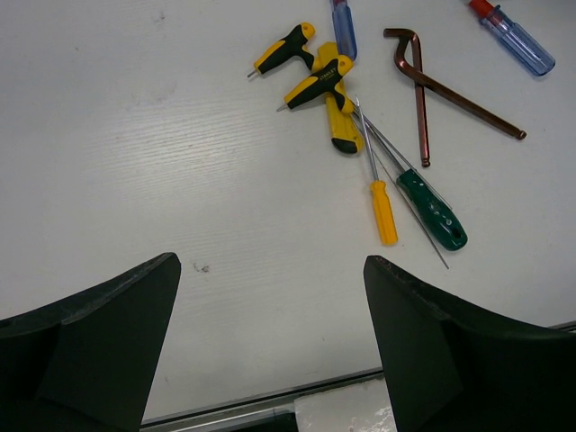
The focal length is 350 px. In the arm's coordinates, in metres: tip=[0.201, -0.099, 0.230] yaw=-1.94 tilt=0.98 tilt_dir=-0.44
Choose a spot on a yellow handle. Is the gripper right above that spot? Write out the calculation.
Yellow handle: at (382, 209)
Spot straight below the gripper: (258, 257)
Gap right in the picture ≈ 0.127 m
Gap up in the picture ≈ 0.050 m
Picture right, in the arm's axes = (cos(yaw), sin(yaw)) = (cos(-1.94), sin(-1.94)) = (-0.361, -0.933)
Picture up, in the arm's axes = (-sin(yaw), cos(yaw)) = (0.933, -0.361)
Move = gap right · picture right + gap up · picture up = 0.127 · (-0.361, -0.933) + 0.050 · (0.933, -0.361) = (0.001, -0.137) m
Target = tip + move = (0.201, -0.099) + (0.001, -0.137) = (0.202, -0.236) m
Distance to move = √(0.001² + (-0.137)²) = 0.137 m
Lined up (within 0.02 m)? 0.137 ≥ 0.02, so no
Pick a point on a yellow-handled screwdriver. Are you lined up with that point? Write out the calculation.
Yellow-handled screwdriver: at (322, 81)
Spot straight below the gripper: (258, 257)
Gap right in the picture ≈ 0.062 m
Gap up in the picture ≈ 0.178 m
Picture right, in the arm's axes = (cos(yaw), sin(yaw)) = (cos(-1.94), sin(-1.94)) = (-0.361, -0.933)
Picture up, in the arm's axes = (-sin(yaw), cos(yaw)) = (0.933, -0.361)
Move = gap right · picture right + gap up · picture up = 0.062 · (-0.361, -0.933) + 0.178 · (0.933, -0.361) = (0.144, -0.122) m
Target = tip + move = (0.201, -0.099) + (0.144, -0.122) = (0.345, -0.221) m
Distance to move = √(0.144² + (-0.122)²) = 0.189 m
Lined up (within 0.02 m)? 0.189 ≥ 0.02, so no
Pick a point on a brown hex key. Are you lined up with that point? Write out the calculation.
Brown hex key: at (407, 36)
Spot straight below the gripper: (258, 257)
Gap right in the picture ≈ 0.162 m
Gap up in the picture ≈ 0.246 m
Picture right, in the arm's axes = (cos(yaw), sin(yaw)) = (cos(-1.94), sin(-1.94)) = (-0.361, -0.933)
Picture up, in the arm's axes = (-sin(yaw), cos(yaw)) = (0.933, -0.361)
Move = gap right · picture right + gap up · picture up = 0.162 · (-0.361, -0.933) + 0.246 · (0.933, -0.361) = (0.171, -0.240) m
Target = tip + move = (0.201, -0.099) + (0.171, -0.240) = (0.372, -0.339) m
Distance to move = √(0.171² + (-0.240)²) = 0.295 m
Lined up (within 0.02 m)? 0.295 ≥ 0.02, so no
